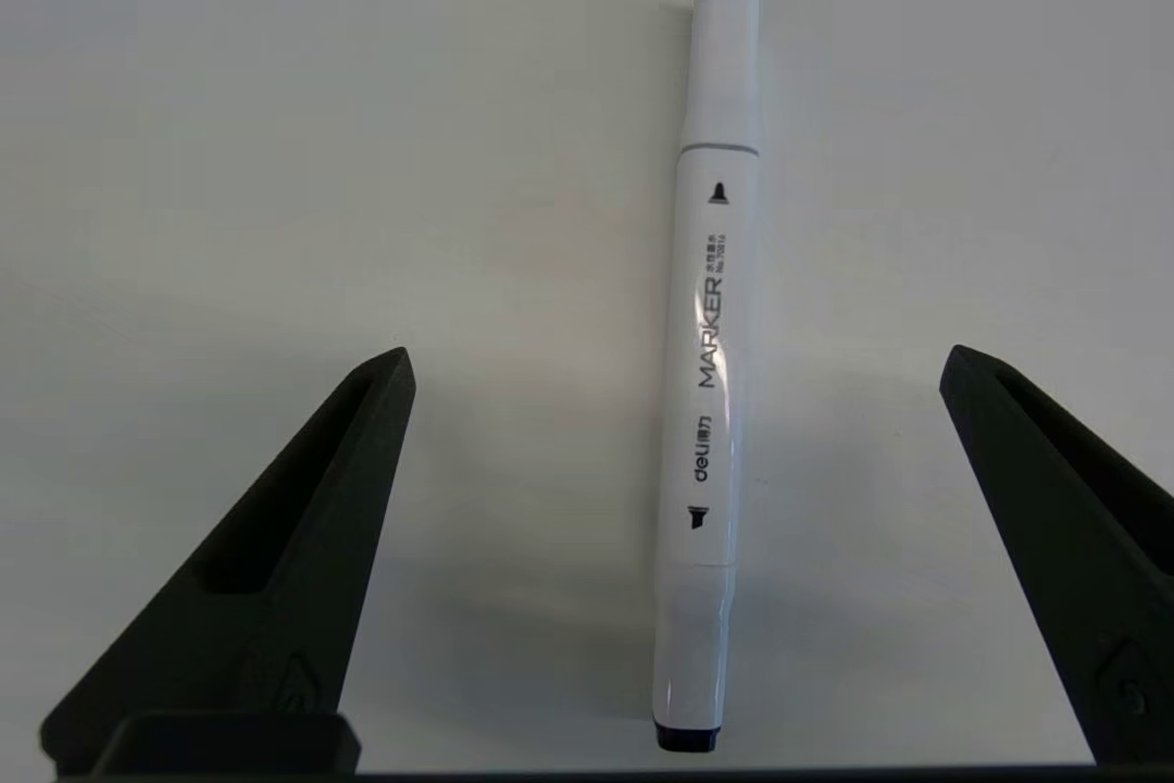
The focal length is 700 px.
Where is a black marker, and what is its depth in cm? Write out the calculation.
Location: (716, 218)
Edge pixels: (664, 372), (740, 377)
Size in the image = sqrt((740 - 664)^2 + (377 - 372)^2) = 76 px
Real size ≈ 1.5 cm
Depth = focal length * real size / size in the image = 700 * 1.5 / 76 = 13.8 cm
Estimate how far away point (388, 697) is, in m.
0.148
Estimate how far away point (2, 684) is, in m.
0.145
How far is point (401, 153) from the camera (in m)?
0.154
